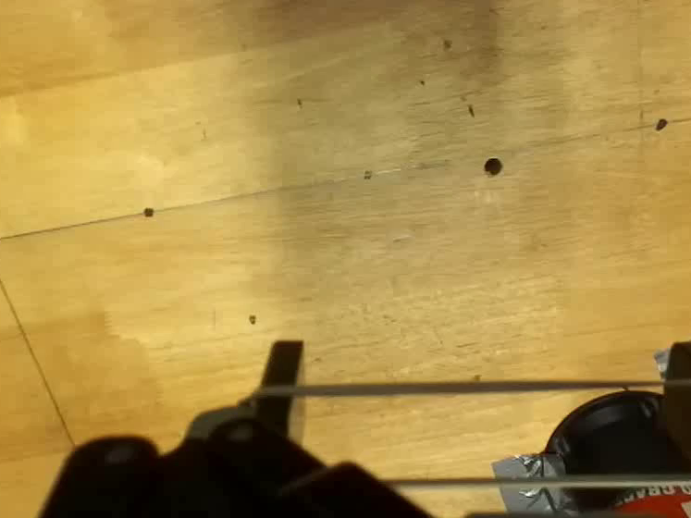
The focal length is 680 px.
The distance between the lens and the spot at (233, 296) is 0.411 metres.
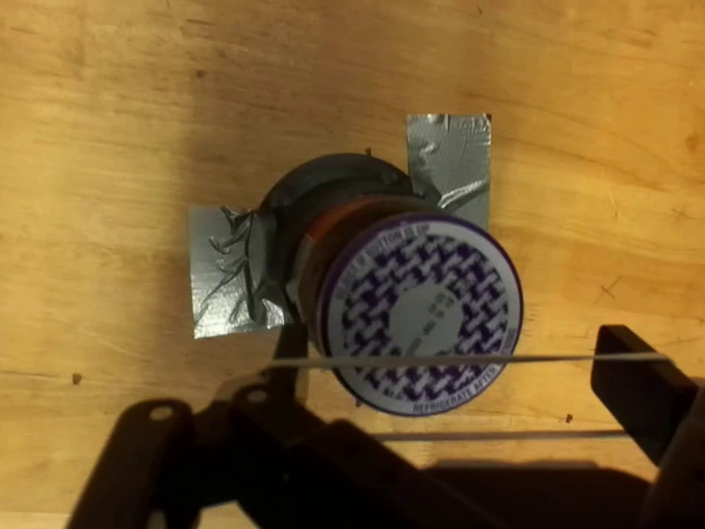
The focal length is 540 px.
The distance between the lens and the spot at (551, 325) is 0.335 metres.
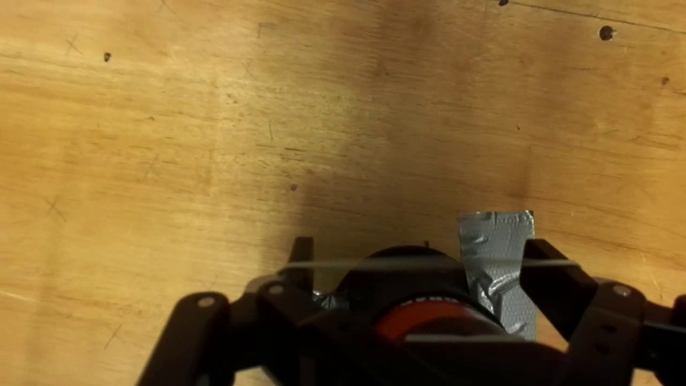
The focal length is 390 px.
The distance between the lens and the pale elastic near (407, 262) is 0.242 metres.
